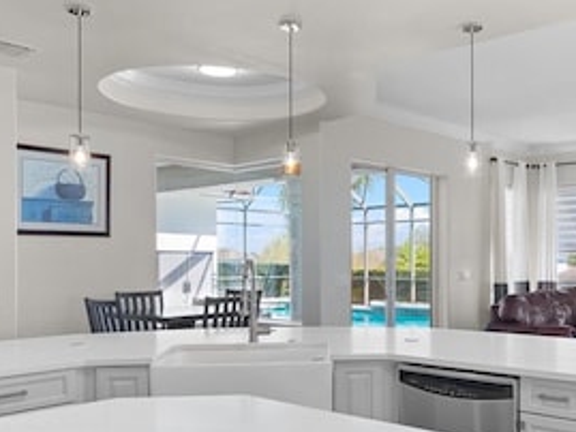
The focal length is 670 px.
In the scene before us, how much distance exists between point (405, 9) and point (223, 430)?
2.44m

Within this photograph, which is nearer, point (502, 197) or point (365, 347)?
point (365, 347)

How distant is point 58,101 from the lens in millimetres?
5465

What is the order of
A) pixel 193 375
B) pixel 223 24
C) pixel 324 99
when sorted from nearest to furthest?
pixel 193 375, pixel 223 24, pixel 324 99

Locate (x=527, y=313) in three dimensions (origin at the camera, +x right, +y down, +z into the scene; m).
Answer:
(2.42, 0.98, 6.47)

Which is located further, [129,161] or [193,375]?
[129,161]

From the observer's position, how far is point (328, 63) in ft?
13.8

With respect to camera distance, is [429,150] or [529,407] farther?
[429,150]

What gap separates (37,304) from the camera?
5.40 meters

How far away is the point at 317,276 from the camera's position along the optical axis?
593 centimetres

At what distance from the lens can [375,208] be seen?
6775mm

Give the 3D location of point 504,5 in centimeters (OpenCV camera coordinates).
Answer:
(103, -100, 316)

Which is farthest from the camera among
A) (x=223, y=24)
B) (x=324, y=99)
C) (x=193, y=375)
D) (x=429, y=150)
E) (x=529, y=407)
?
(x=429, y=150)

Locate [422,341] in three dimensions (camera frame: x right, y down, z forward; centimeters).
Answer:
(63, 58, 303)

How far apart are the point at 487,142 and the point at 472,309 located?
2.01 m

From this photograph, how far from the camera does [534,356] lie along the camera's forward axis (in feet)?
8.32

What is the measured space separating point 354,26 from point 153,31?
1060 millimetres

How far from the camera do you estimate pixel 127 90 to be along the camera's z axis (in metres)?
5.58

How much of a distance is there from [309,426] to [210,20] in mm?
2584

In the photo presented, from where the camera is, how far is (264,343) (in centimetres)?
307

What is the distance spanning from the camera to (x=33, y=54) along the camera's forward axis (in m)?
4.28

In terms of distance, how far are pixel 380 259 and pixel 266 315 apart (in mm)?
1262

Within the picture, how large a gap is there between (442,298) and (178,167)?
303 cm
